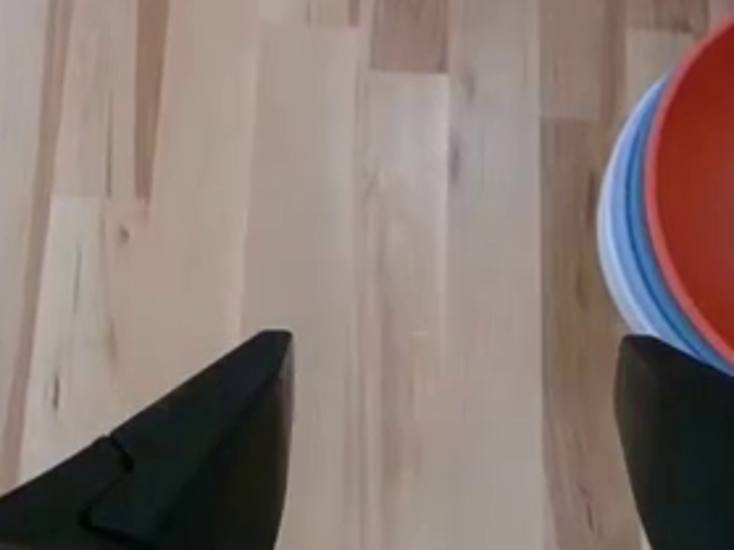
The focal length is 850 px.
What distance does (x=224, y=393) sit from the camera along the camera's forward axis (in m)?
0.087

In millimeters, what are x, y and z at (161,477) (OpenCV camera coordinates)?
(-16, 16, 70)

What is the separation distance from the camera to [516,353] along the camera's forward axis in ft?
1.261

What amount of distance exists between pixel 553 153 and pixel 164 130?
18.2 centimetres

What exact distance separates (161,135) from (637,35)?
0.237 metres

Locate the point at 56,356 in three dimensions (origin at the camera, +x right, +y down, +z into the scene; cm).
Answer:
(-13.3, 3.5, 37.2)

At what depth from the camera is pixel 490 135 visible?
401 millimetres

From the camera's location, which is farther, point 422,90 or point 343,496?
point 422,90

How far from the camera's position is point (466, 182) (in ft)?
1.299

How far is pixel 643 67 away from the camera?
411 mm

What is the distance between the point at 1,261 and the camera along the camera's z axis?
14.87 inches

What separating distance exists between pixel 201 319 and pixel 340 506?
0.101 meters

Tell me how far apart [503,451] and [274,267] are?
0.426 feet

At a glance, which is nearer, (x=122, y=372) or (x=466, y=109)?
(x=122, y=372)

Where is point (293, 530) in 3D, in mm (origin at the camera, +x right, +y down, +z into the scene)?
(-31, 107, 366)

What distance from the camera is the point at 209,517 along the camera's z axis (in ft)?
0.232

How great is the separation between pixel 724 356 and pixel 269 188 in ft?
0.684

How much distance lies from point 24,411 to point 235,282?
0.103 meters

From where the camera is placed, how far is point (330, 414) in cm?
37.5

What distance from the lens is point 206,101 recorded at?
39.5cm

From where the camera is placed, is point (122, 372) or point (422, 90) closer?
point (122, 372)
